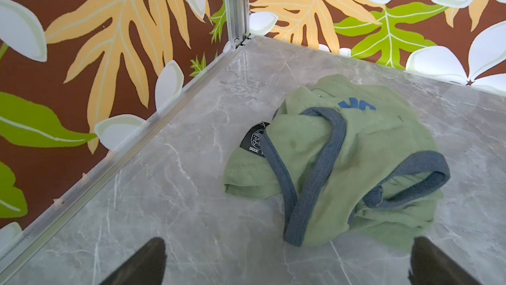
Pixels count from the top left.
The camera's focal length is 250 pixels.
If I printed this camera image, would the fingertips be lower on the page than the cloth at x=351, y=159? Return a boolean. true
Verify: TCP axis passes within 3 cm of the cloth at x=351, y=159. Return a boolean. false
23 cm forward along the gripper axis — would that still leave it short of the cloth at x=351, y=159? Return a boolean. false
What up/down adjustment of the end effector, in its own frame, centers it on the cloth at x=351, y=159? 4.6 cm down
